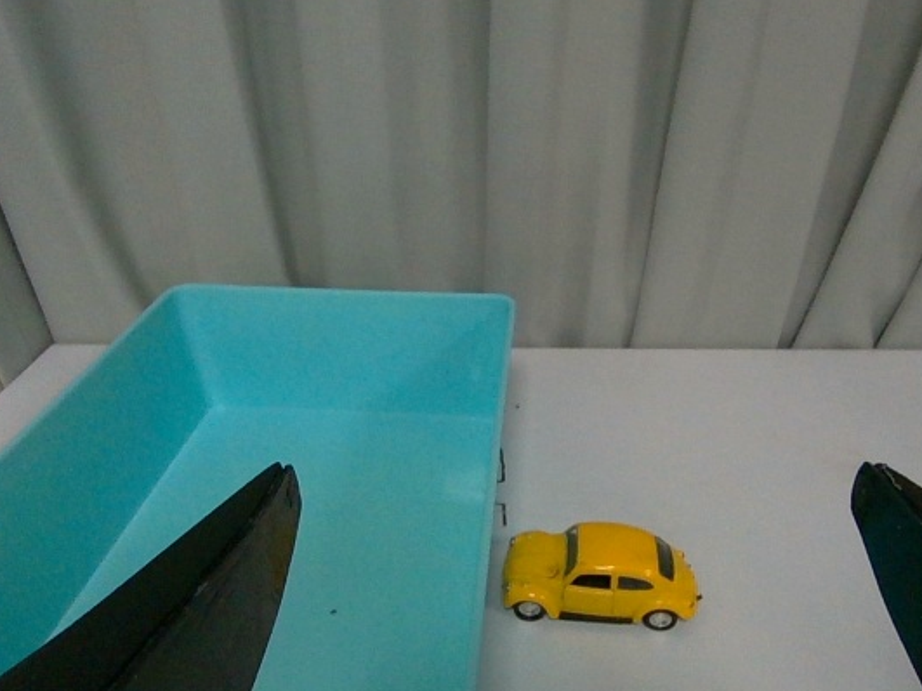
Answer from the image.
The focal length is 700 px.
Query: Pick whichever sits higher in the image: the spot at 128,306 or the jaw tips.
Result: In the image, the spot at 128,306 appears higher than the jaw tips.
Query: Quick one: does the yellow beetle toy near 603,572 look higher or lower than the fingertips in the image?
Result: The yellow beetle toy near 603,572 is lower in the image.
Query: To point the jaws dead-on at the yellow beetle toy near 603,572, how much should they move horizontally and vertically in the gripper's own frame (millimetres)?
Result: The in-plane displacement from the gripper axis to the yellow beetle toy near 603,572 amounts to 43 millimetres to the right and 222 millimetres down.
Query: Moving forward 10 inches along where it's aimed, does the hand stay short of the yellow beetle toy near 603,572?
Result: No.
